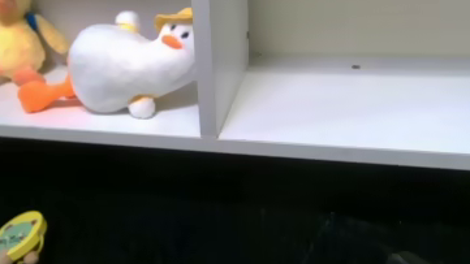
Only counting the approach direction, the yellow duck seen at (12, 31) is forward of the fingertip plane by 0.37 meters.
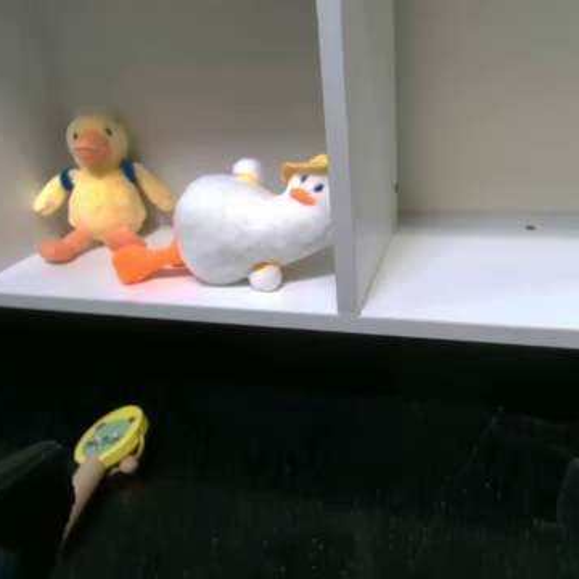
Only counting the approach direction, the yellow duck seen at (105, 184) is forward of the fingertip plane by 0.37 meters.
